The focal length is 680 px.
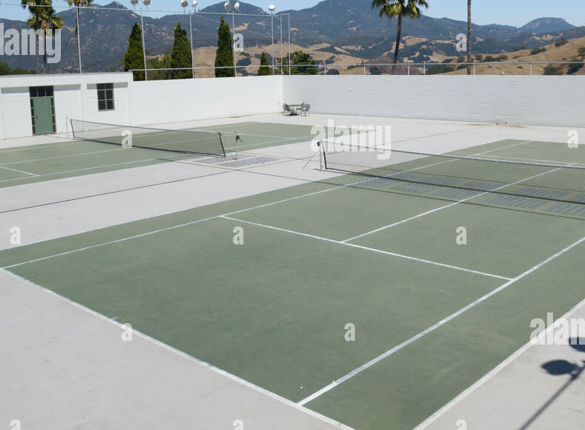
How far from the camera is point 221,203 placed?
1781 centimetres

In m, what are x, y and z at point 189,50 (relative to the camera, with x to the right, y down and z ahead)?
(-7.12, -11.43, 47.09)

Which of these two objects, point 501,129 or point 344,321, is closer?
point 344,321

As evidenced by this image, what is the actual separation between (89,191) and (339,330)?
12438mm

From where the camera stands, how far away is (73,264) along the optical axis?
1306 cm

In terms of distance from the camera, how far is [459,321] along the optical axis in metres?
9.53

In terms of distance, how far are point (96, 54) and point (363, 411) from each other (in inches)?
1294

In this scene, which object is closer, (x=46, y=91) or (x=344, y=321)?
(x=344, y=321)

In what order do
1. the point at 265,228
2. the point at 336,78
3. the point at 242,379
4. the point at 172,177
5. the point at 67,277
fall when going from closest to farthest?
the point at 242,379, the point at 67,277, the point at 265,228, the point at 172,177, the point at 336,78

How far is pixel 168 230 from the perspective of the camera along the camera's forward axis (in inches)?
601

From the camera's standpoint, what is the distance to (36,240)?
1483cm

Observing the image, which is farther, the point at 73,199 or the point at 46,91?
the point at 46,91

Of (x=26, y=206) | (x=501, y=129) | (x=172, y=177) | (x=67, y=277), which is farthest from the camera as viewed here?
(x=501, y=129)

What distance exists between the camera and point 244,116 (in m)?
41.7

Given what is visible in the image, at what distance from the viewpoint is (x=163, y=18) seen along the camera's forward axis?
1717 inches

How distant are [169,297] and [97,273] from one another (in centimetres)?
202

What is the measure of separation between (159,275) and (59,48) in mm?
30739

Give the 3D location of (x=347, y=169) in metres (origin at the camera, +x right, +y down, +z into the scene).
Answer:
(1.83, -1.51, 22.38)

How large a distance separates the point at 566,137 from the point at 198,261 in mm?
21761

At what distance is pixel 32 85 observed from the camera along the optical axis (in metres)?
33.0

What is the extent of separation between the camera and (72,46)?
3549 cm

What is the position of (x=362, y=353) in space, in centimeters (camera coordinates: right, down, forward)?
(90, 175, 869)

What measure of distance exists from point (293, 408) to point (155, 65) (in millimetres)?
49662
